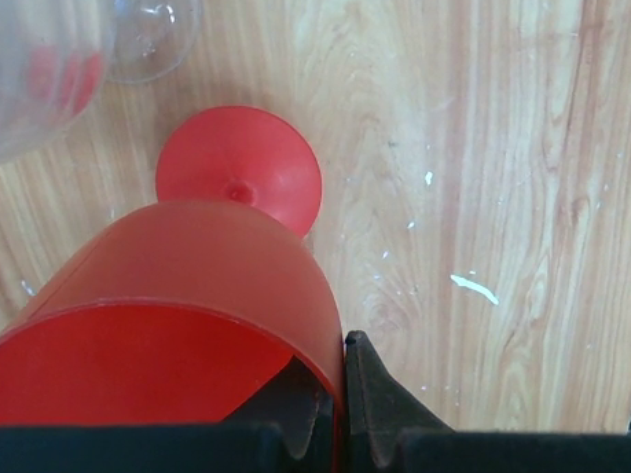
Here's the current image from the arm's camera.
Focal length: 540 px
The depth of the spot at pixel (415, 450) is 3 centimetres.
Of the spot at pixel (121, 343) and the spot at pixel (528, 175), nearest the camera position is the spot at pixel (121, 343).
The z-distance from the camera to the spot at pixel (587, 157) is 26 centimetres.
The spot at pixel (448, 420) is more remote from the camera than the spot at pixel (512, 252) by 5 centimetres.
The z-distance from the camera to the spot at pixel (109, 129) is 26 centimetres.
